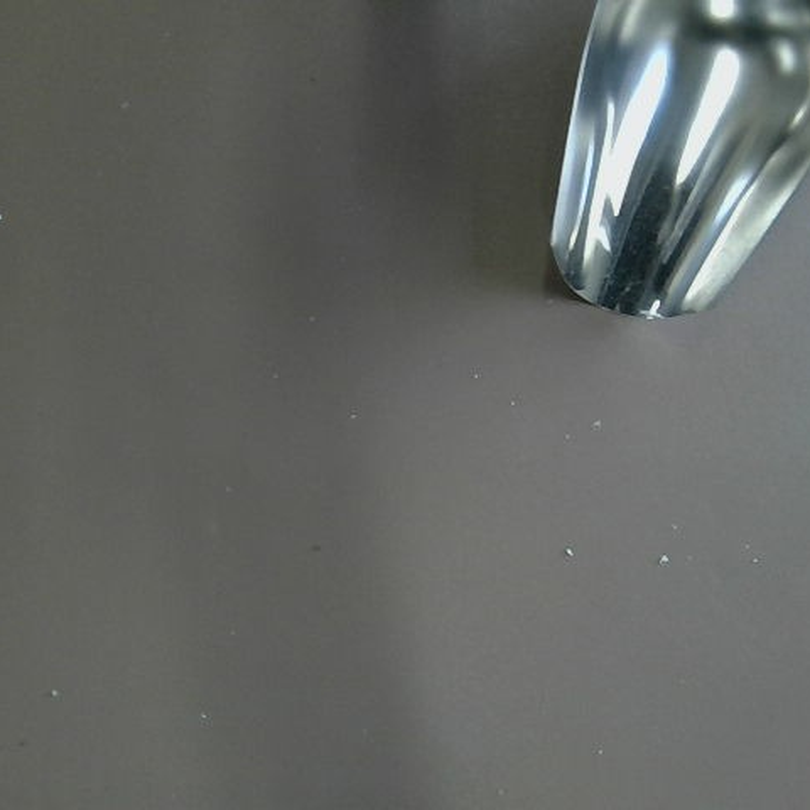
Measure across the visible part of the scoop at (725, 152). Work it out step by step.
Physical size ≈ 9.1 cm
Endpoints: (571, 127), (809, 167)
Apparent size = √((809 − 571)² + (167 − 127)²) = 241 px
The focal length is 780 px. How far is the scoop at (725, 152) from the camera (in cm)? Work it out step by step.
Distance from the camera = focal length × physical size ÷ apparent size = 780 × 9.1 ÷ 241 = 29.5 cm
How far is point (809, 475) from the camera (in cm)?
32.4
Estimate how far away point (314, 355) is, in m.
0.325
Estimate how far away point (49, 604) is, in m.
0.334
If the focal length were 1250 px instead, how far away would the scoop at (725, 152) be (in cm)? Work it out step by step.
Distance from the camera = focal length × physical size ÷ apparent size = 1250 × 9.1 ÷ 241 = 47.2 cm
